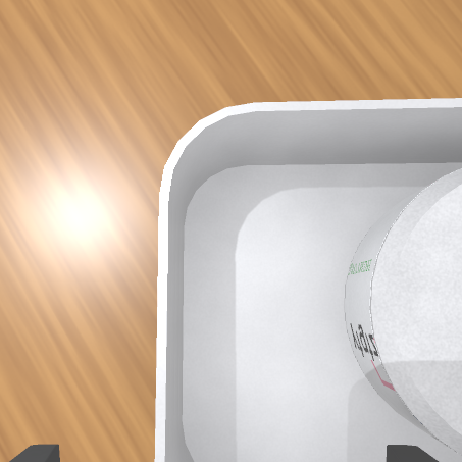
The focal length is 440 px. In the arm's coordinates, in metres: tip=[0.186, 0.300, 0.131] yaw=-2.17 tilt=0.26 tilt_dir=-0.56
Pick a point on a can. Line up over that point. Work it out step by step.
Can: at (448, 311)
Going straight down, the gripper lands at: (221, 387)
Error right in the picture ≈ 0.059 m
Error up in the picture ≈ 0.025 m
Picture right, in the arm's axes = (cos(yaw), sin(yaw)) = (cos(-2.17), sin(-2.17)) = (-0.564, -0.826)
Picture up, in the arm's axes = (-sin(yaw), cos(yaw)) = (0.826, -0.564)
Move = error right × picture right + error up × picture up = 0.059 × (-0.564, -0.826) + 0.025 × (0.826, -0.564) = (-0.013, -0.063) m
Goal = tip + move = (0.186, 0.300) + (-0.013, -0.063) = (0.173, 0.237) m
Length of the move = √((-0.013)² + (-0.063)²) = 0.064 m
Lined up before moving (within 0.02 m)? 0.064 ≥ 0.02, so no
